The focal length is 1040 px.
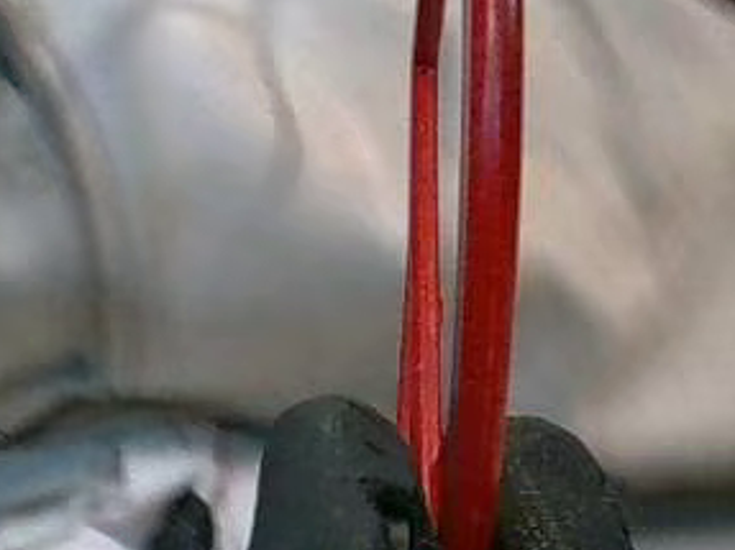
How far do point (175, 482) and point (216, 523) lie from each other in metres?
0.02

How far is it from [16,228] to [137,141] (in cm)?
3.6

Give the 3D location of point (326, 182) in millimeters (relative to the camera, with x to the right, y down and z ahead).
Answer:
(-10, -22, 258)

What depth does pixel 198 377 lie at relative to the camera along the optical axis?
274 millimetres

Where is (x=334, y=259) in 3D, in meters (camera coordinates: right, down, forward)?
(-0.009, -0.003, 0.260)

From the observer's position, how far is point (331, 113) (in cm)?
26.7

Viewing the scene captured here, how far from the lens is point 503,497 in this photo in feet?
0.24

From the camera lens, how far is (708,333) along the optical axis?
30.1 centimetres

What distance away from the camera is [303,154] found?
25.7 centimetres

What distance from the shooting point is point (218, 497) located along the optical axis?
0.891 ft

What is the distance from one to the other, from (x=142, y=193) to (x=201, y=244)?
1.9 centimetres

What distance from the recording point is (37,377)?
10.69 inches

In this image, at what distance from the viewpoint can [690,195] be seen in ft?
1.00

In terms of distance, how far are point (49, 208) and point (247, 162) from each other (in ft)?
0.16

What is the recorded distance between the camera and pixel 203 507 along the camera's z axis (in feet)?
0.89

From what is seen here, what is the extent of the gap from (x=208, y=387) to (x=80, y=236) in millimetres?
54

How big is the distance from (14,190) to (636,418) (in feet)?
0.58

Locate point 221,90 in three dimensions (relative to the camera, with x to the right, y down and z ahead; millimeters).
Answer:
(-35, -43, 252)
